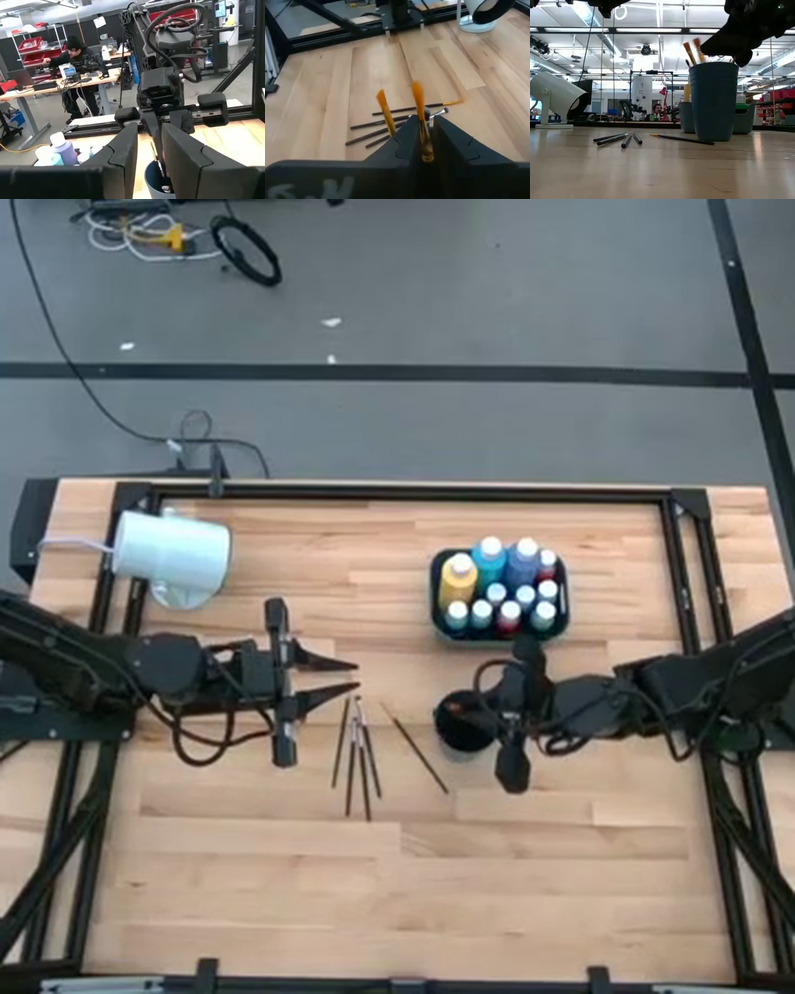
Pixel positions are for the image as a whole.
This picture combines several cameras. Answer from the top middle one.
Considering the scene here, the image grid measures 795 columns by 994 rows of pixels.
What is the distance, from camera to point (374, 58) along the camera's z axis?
18.49 inches

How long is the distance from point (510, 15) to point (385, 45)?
0.393 m

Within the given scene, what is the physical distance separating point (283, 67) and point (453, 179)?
567 mm

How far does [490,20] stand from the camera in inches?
17.63

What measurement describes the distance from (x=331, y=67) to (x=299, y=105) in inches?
5.20

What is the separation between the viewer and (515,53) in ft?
1.273

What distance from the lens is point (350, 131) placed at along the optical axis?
1.047 ft

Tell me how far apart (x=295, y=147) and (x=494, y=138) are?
0.325 meters

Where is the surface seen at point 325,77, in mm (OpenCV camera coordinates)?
(-173, -53, 446)

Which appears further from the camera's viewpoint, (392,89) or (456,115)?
(392,89)

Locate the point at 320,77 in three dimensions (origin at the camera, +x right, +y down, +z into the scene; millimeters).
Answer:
(-187, -55, 452)

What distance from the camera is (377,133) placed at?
0.998ft

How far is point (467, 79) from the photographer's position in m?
0.357

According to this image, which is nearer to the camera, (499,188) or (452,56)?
(499,188)

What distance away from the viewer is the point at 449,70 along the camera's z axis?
1.261 ft

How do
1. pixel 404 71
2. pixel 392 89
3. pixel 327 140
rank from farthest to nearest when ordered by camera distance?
pixel 404 71, pixel 392 89, pixel 327 140

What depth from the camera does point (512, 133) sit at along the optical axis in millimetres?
260
